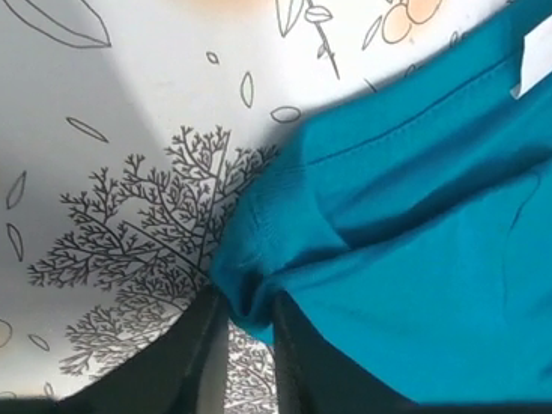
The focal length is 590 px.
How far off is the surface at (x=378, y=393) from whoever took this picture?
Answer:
Roughly 8.1 centimetres.
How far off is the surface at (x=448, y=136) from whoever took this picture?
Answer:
Roughly 15.3 centimetres.
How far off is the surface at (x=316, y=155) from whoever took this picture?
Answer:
Roughly 13.4 centimetres.
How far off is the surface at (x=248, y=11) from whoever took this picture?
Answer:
Roughly 10.6 centimetres.
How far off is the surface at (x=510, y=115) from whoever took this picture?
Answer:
Roughly 15.9 centimetres.
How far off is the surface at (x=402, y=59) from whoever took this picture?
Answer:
Roughly 13.3 centimetres.
